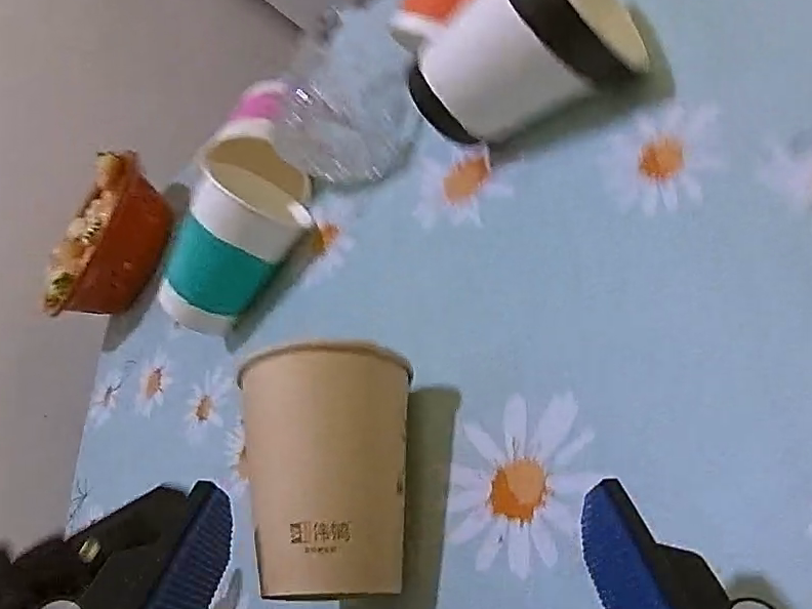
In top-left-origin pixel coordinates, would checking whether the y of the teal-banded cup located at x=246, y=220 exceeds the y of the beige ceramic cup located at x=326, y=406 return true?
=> no
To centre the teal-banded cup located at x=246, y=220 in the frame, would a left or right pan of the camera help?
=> left
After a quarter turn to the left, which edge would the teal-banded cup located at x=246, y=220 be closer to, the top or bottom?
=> bottom
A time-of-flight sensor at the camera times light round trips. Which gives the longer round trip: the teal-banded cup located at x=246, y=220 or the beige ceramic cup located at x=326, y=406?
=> the teal-banded cup
